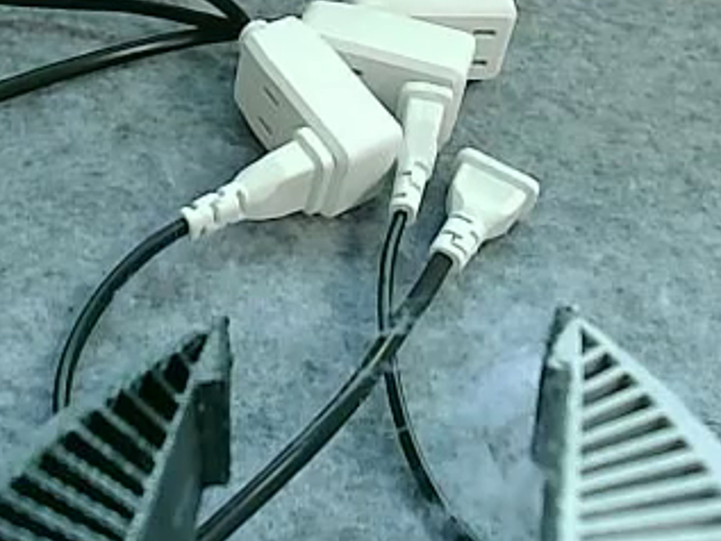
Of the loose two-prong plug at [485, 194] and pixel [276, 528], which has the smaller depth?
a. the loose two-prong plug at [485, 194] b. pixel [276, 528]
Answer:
b
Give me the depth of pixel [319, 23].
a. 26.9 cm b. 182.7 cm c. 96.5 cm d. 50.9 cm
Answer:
a
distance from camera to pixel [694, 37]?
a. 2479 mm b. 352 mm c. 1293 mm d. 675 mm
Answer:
b
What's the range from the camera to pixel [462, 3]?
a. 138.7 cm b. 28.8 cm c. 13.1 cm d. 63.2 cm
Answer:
b
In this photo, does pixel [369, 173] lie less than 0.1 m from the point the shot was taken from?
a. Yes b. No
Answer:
b
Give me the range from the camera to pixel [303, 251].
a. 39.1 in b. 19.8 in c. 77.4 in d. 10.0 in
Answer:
d
